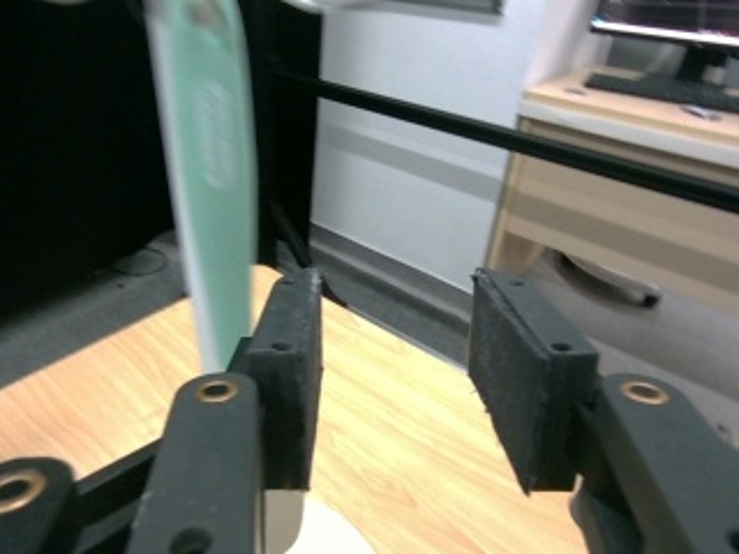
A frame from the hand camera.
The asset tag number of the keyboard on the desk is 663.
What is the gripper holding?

The gripper's jaws are open with nothing between them.

how far away is pixel x=631, y=33 from the camera in this shot
In feet, please.

4.9

Which one is farther, camera-wise: the green handle at x=213, y=148 or pixel x=294, y=102?

pixel x=294, y=102

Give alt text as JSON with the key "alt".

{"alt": "Open black gripper jaws over a light wooden table, with a pale green object at left and a desk in the background"}

In this picture, how far from the camera is pixel x=606, y=335? In feet, please.

5.7

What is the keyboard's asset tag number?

663

How far away does the monitor at x=719, y=24 sit from the point where this was shot? In feet, please.

4.5

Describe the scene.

Two black gripper jaws are open above a light wood-grain tabletop, with a long pale green and white object upright on the left. Behind the table are a black bar, a pale wall or panel, and a wooden desk with a screen and keyboard.

